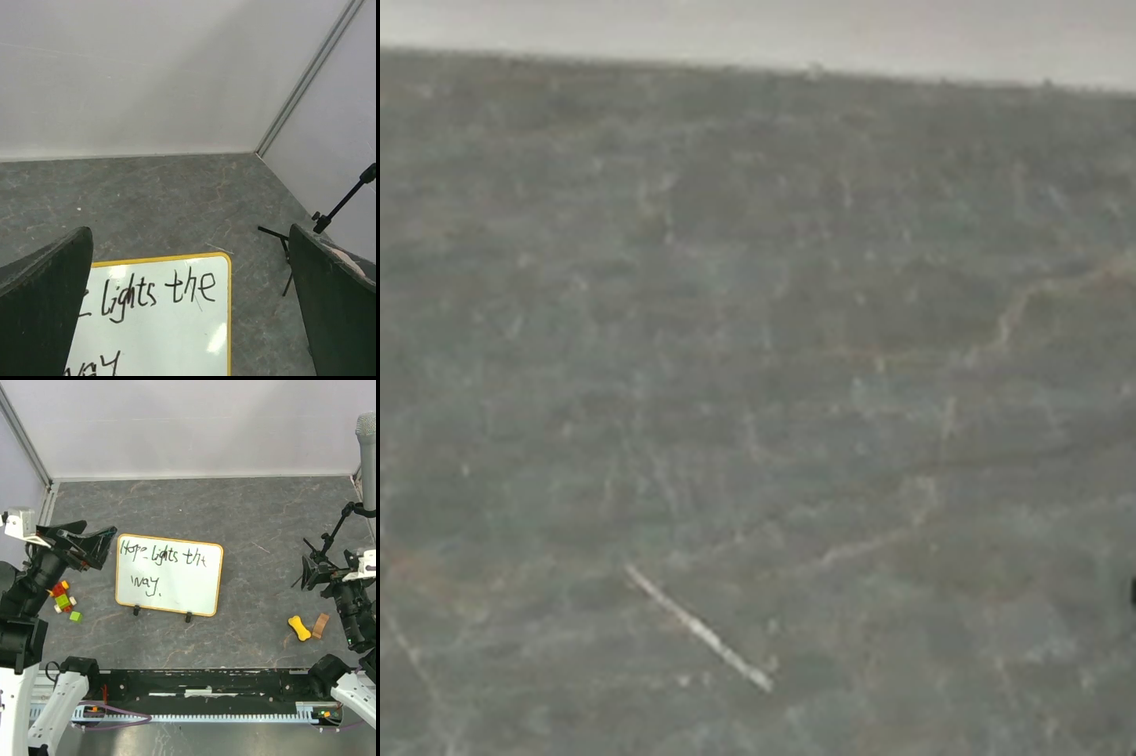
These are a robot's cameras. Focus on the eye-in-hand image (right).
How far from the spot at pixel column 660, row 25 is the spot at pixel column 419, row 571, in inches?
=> 12.6 inches
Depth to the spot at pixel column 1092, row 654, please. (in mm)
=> 532 millimeters
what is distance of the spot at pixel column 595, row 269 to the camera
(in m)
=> 0.668 meters
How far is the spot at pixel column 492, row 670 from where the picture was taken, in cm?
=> 53.6 centimeters
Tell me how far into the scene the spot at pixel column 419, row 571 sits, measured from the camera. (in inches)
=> 22.2 inches
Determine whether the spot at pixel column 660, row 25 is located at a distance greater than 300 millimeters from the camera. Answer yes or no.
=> yes
